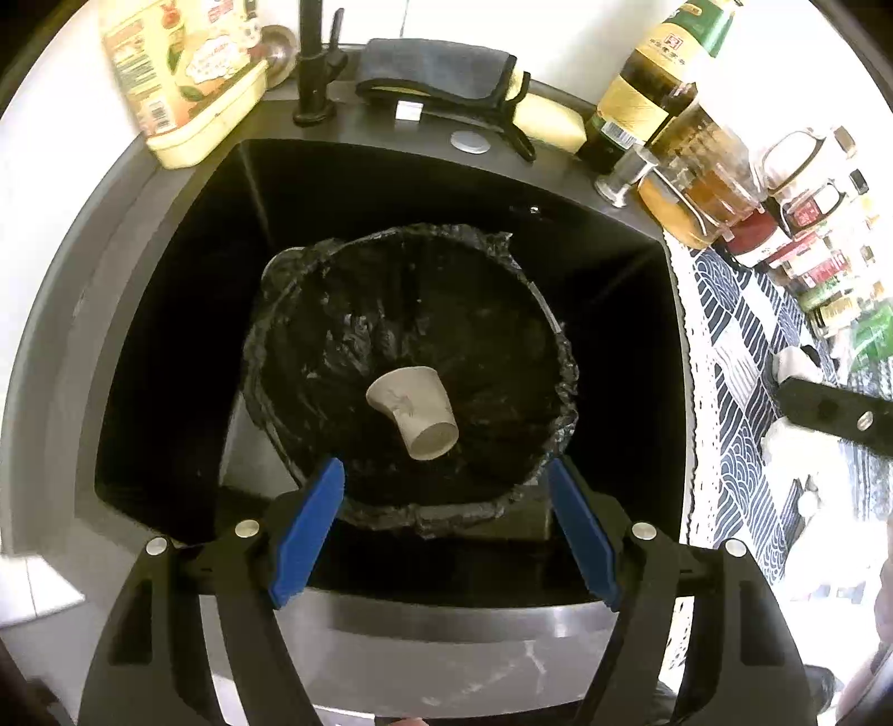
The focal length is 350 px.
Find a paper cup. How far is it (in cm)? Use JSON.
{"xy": [413, 410], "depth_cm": 31.4}
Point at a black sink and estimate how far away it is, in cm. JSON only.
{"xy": [167, 312], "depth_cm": 18.9}
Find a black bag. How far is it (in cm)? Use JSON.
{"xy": [313, 312], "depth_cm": 28.4}
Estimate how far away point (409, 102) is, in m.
0.23
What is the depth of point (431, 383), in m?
0.34
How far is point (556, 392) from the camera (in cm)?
25.9
